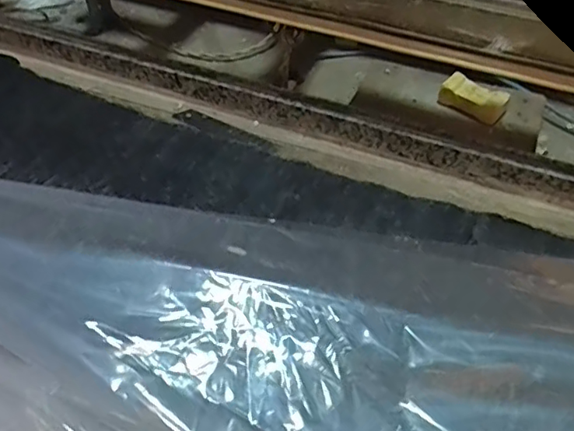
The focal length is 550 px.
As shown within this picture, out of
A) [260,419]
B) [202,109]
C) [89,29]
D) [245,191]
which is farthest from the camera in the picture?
[89,29]

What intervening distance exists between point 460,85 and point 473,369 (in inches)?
8.83

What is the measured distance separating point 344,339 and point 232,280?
75 mm

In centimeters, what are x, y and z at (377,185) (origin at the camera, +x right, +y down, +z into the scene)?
(6.8, -2.3, 41.0)

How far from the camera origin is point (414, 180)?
41.6 cm

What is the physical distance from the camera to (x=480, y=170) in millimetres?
406

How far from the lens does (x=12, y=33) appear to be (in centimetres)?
50.3

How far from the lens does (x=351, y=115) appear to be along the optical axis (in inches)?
16.67

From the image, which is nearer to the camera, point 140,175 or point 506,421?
point 506,421

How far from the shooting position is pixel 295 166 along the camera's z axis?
424 mm

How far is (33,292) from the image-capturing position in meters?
0.321

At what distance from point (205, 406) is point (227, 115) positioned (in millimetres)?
261

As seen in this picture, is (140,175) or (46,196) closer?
(46,196)

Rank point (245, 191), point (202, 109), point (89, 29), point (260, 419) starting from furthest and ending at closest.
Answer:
point (89, 29)
point (202, 109)
point (245, 191)
point (260, 419)

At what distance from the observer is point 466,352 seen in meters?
0.319

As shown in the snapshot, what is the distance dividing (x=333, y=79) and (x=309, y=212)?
0.161m

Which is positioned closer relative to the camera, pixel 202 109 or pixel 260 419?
pixel 260 419

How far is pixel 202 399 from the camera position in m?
0.283

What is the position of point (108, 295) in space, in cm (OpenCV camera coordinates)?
(-10.2, 4.5, 31.0)

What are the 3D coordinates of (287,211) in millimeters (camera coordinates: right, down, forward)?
(0, -3, 392)

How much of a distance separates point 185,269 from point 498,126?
26.6cm

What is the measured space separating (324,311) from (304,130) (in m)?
0.177

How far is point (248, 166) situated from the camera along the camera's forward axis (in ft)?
1.383
